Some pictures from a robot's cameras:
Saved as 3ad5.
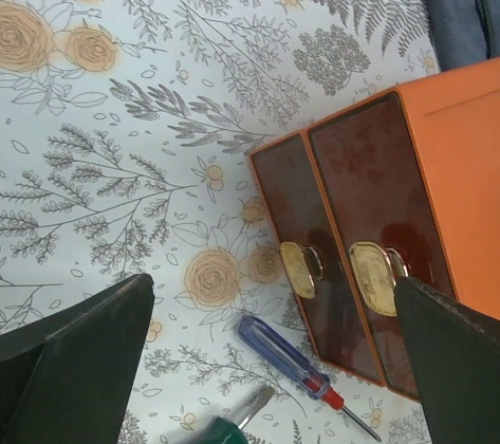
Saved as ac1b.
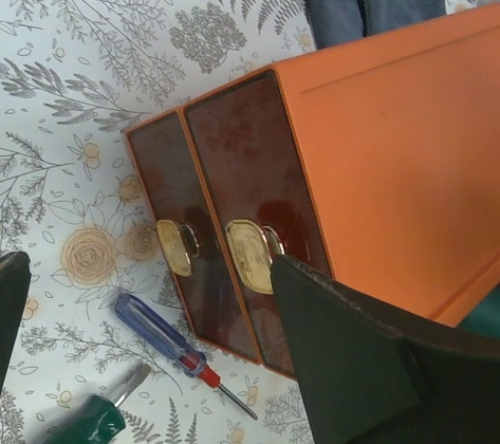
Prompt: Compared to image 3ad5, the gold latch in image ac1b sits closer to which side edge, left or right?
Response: left

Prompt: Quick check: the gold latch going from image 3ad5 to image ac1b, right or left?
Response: left

